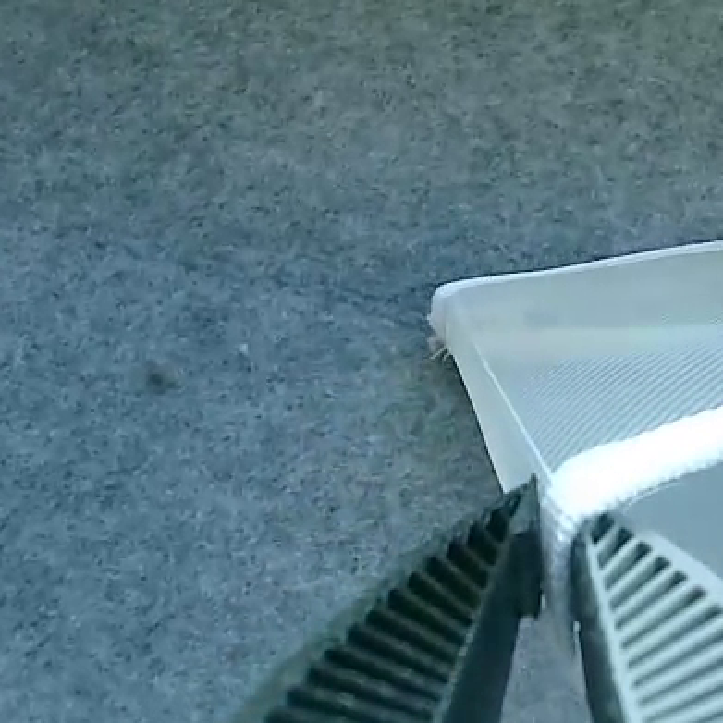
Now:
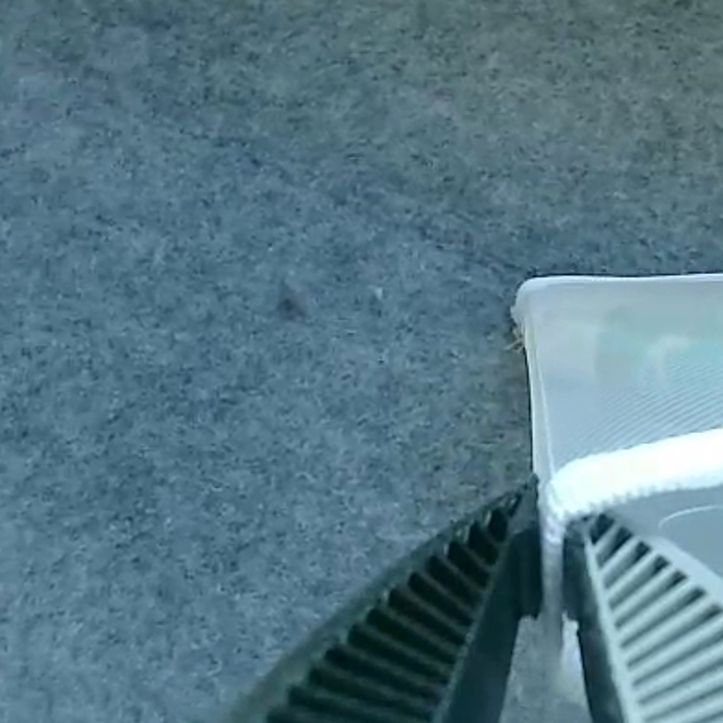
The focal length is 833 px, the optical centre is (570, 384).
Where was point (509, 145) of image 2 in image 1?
[348, 179]
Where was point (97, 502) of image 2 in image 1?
out of view
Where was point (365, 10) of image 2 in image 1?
[183, 74]
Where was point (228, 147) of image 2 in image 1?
[69, 235]
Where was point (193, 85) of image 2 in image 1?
[23, 182]
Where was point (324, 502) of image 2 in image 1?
[226, 566]
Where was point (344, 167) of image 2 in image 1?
[189, 232]
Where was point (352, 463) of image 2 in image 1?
[247, 522]
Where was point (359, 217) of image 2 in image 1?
[212, 278]
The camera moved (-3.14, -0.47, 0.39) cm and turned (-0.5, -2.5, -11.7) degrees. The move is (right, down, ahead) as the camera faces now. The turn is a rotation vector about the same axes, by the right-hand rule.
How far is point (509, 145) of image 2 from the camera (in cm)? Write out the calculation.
Match in image 1: (348, 179)
Lens distortion: small
Without the rotation = (348, 179) rotated by (0.5, 2.5, 11.7) degrees = (432, 136)
Shift in x = 432 - 509 = -77 px
Pixels from centre = 432 - 570 = -138 px
Depth = (focal length * move right - pixels from centre * move ahead) / shift = (833 * (-3.14) - (-138) * 0.39) / (-77) = (-2615.62 - (-53.82)) / (-77) = -2561.8 / (-77) = 33.3 cm
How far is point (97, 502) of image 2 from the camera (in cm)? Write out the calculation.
Match in image 1: out of view, so can't triangulate
Depth by eye: about 29.9 cm
